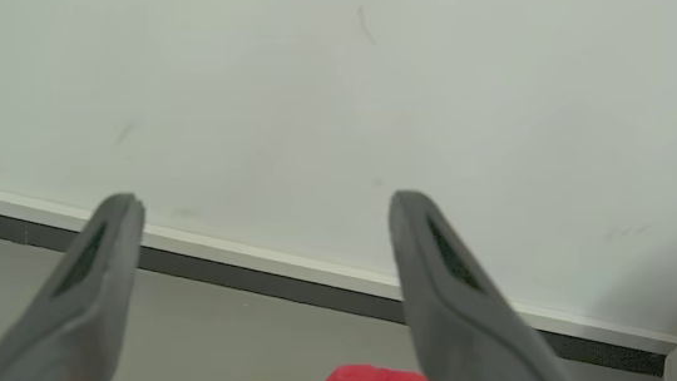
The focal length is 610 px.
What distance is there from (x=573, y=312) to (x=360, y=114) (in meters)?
0.399

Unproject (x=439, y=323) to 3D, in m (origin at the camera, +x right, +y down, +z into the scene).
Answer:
(0.013, 0.018, 0.086)

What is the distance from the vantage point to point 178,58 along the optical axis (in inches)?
23.18

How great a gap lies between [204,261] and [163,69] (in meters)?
0.252

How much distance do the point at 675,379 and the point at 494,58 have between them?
0.392 metres

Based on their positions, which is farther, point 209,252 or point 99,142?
point 209,252

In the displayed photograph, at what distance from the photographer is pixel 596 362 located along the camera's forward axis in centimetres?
85.8

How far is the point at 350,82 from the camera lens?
61.4cm

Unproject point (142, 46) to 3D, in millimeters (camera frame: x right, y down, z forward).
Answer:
(-192, -142, 579)

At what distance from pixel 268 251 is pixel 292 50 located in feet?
0.848

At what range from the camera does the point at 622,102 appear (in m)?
0.640

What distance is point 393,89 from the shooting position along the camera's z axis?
2.038ft

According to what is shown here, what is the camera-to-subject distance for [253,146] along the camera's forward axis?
2.138ft

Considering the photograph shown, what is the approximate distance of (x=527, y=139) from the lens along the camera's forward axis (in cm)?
66.3

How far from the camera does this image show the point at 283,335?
73.8cm

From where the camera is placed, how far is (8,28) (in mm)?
559

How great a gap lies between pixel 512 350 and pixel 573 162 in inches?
25.40

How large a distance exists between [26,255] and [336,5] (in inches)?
18.55

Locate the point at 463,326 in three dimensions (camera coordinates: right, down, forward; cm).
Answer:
(1.6, 1.7, 8.1)
